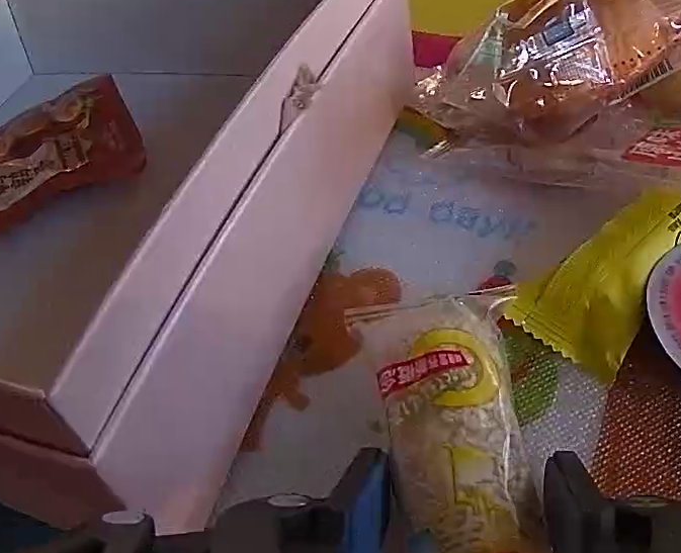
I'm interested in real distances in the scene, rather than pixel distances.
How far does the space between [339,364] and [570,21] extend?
0.371 feet

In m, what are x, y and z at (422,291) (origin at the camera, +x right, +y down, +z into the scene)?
(0.023, 0.004, 0.216)

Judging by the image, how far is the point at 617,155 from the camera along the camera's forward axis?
0.208 metres

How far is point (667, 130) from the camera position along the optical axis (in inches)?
8.22

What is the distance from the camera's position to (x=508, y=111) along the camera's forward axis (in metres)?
0.213

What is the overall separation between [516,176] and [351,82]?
61 mm

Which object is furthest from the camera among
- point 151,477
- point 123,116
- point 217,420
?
point 123,116

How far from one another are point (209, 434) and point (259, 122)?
0.242 ft

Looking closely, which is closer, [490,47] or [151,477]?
[151,477]

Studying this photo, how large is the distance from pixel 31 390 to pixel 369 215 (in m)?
0.142

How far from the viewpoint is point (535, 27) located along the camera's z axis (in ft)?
0.638

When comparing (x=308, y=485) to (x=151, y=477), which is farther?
(x=308, y=485)

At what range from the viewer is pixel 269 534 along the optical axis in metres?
0.087

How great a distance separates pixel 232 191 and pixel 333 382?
0.191 feet

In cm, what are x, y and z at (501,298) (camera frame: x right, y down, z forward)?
(4.3, 0.6, 19.8)

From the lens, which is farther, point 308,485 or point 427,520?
point 308,485

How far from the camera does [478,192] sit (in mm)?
243

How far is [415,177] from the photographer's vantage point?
0.252 meters

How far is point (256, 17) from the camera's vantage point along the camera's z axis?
0.911 feet

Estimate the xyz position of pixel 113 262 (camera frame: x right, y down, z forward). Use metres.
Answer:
(-0.073, -0.005, 0.236)

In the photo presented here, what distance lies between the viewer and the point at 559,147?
0.221m

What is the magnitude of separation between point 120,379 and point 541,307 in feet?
0.354

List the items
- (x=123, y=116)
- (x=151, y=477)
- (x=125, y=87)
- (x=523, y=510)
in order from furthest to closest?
(x=125, y=87), (x=123, y=116), (x=151, y=477), (x=523, y=510)
